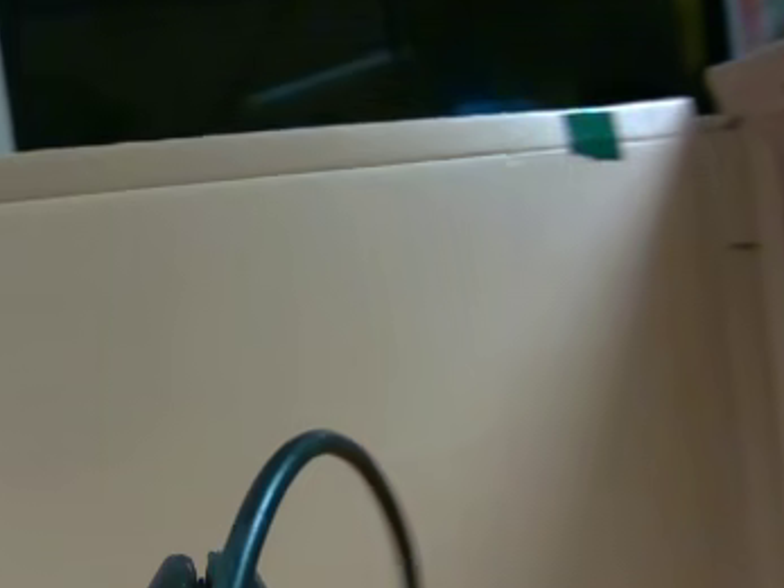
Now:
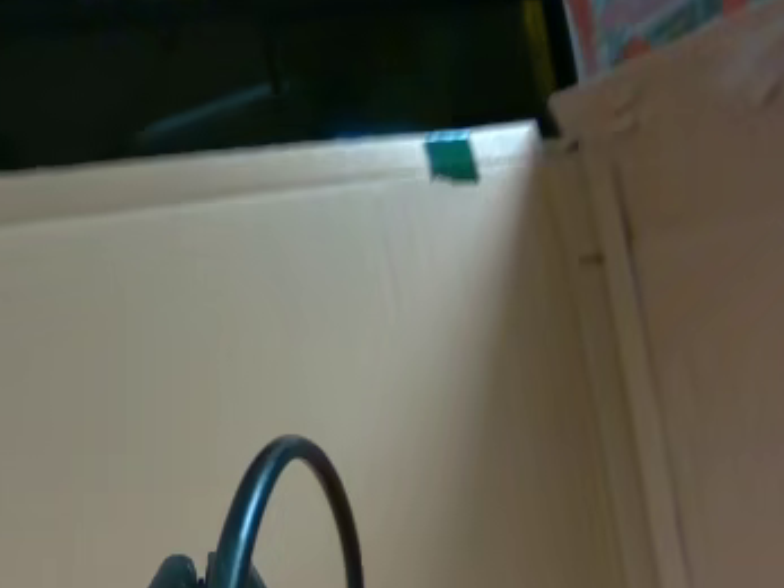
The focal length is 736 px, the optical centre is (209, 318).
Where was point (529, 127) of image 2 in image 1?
[684, 102]
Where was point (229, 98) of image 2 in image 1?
[346, 66]
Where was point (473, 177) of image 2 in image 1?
[615, 155]
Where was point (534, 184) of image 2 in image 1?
[684, 163]
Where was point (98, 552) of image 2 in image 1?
[210, 512]
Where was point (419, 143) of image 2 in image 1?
[556, 117]
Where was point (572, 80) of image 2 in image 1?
[726, 48]
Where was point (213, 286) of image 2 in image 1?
[335, 258]
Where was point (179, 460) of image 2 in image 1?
[293, 428]
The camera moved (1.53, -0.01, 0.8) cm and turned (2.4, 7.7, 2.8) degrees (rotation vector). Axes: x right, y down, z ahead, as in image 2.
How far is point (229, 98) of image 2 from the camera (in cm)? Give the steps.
Match in image 1: (346, 66)
Lens distortion: small
Without the rotation = (346, 66) rotated by (-2.4, -7.7, -2.8) degrees = (233, 100)
Disparity in x = 233 - 229 = 4 px, too small to triangulate
Estimated depth: about 228.0 cm
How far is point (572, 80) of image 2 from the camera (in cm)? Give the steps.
Match in image 1: (726, 48)
Lens distortion: small
Without the rotation = (726, 48) rotated by (-2.4, -7.7, -2.8) degrees = (573, 81)
Disparity in x = 573 - 572 = 1 px, too small to triangulate
Estimated depth: about 247.0 cm
